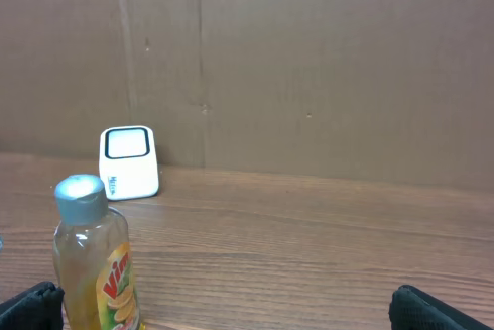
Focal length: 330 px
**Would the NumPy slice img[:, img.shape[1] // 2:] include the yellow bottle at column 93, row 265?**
no

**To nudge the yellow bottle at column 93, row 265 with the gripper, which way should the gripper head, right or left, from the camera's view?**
left

